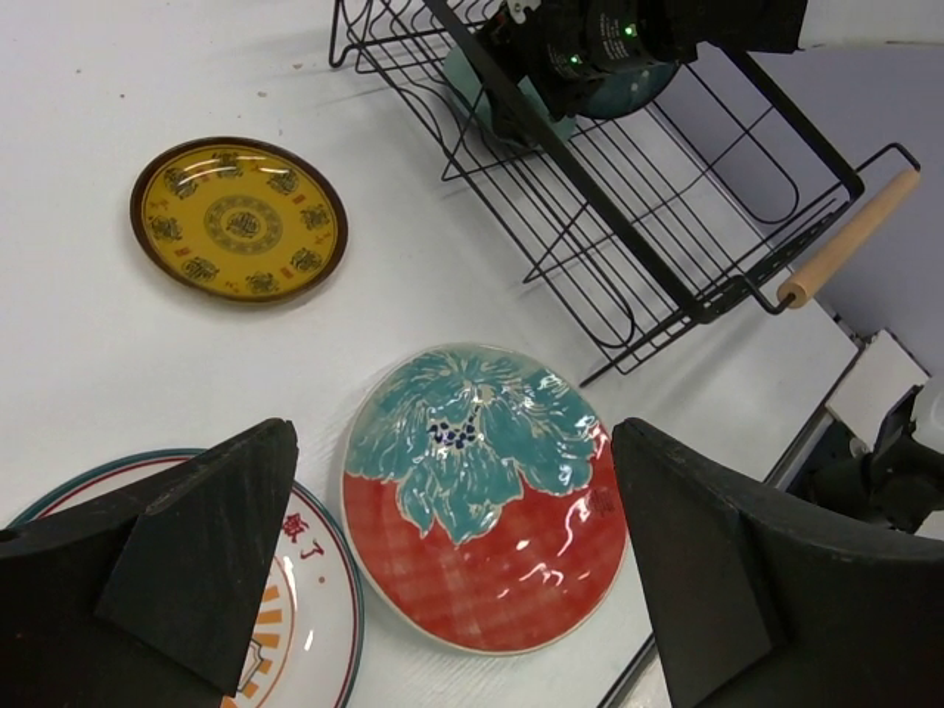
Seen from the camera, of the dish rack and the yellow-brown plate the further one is the dish rack.
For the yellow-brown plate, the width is 14.9 cm.
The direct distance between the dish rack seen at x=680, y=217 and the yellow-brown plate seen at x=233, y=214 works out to 47.5 cm.
